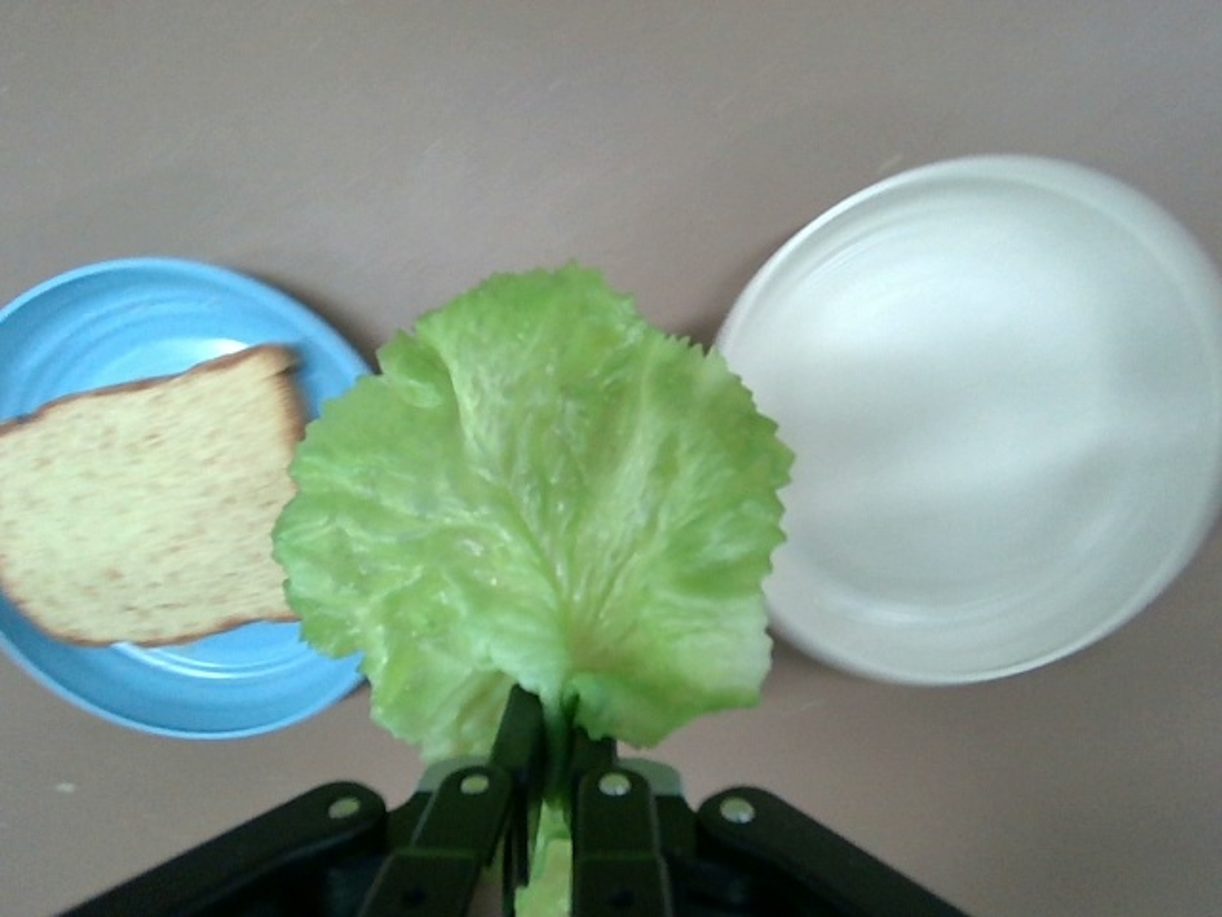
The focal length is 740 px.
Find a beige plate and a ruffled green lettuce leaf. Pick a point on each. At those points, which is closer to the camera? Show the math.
Beige plate: at (974, 423), depth ≈ 30.4 cm
Ruffled green lettuce leaf: at (547, 497), depth ≈ 14.9 cm
Depths: 14.9 < 30.4
Answer: ruffled green lettuce leaf
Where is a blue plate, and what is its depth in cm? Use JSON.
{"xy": [117, 316], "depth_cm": 29.6}
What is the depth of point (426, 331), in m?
0.16
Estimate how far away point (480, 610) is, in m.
0.15
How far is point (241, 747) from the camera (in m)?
0.35
